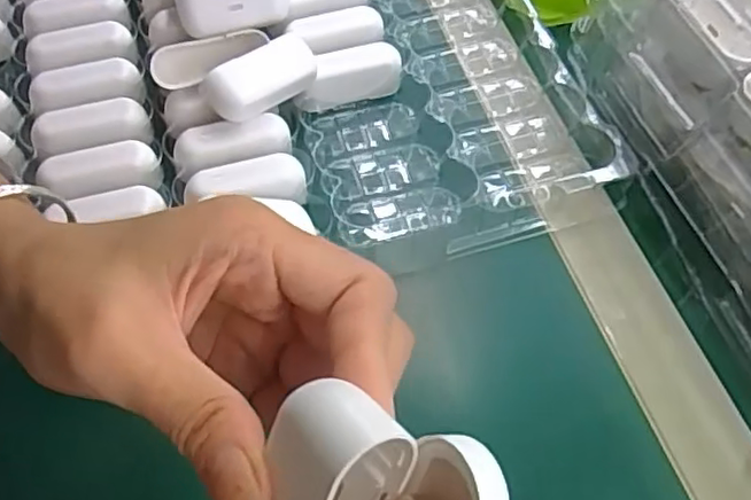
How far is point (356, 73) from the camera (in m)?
0.393
